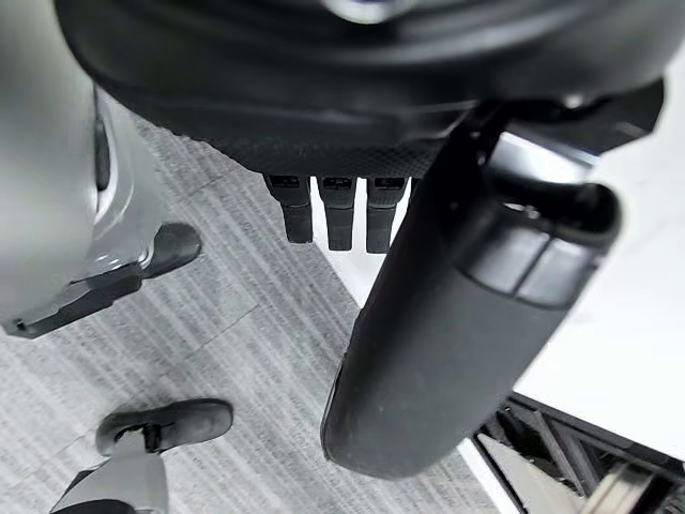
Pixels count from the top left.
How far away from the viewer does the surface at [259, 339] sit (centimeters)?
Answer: 56.5 centimeters
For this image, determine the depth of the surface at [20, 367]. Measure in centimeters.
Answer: 45.6 centimeters
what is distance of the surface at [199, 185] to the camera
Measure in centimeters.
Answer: 52.8 centimeters
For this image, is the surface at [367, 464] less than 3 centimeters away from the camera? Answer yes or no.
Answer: no
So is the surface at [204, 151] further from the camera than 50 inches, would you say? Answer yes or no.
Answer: no
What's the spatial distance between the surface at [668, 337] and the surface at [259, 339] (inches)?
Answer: 20.9 inches
